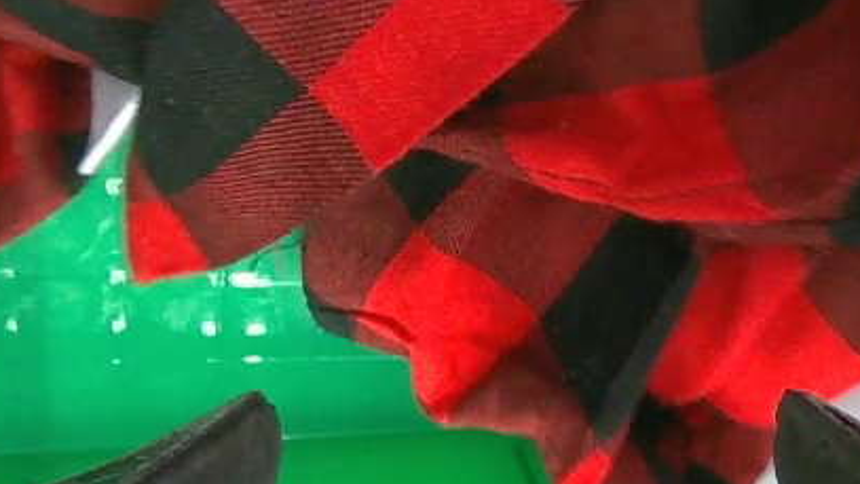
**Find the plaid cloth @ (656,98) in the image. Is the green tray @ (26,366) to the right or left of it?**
Left

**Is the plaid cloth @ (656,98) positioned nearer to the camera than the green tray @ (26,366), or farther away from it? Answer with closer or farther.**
Closer

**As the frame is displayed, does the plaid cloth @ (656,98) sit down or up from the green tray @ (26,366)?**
Up

